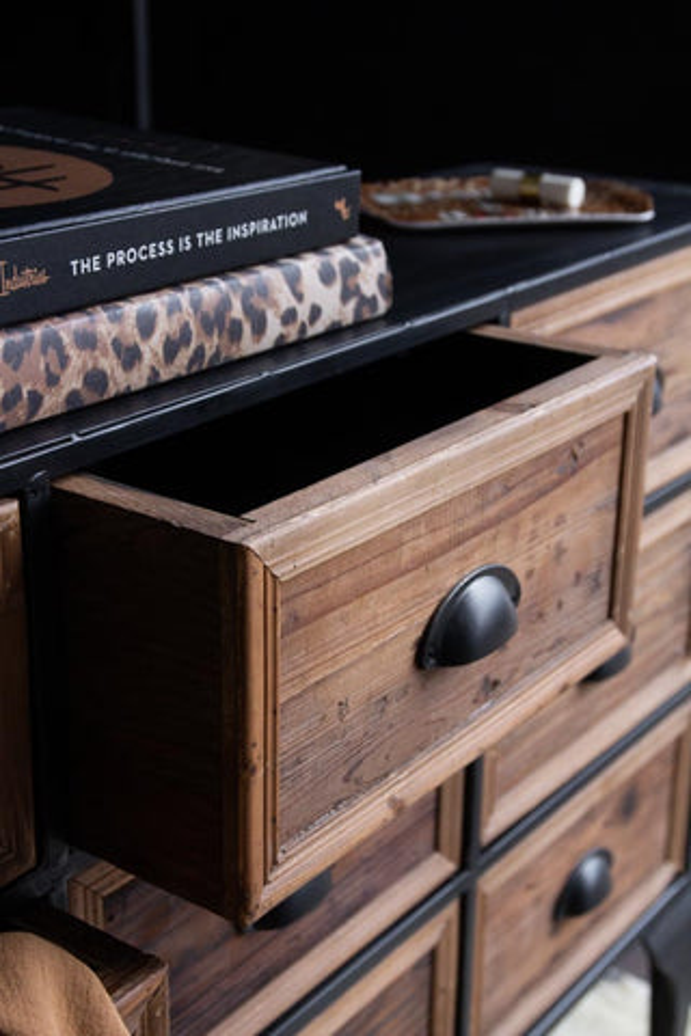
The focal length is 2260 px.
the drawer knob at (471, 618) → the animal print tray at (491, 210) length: 49 cm
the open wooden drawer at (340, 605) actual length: 38 cm
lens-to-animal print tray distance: 163 cm
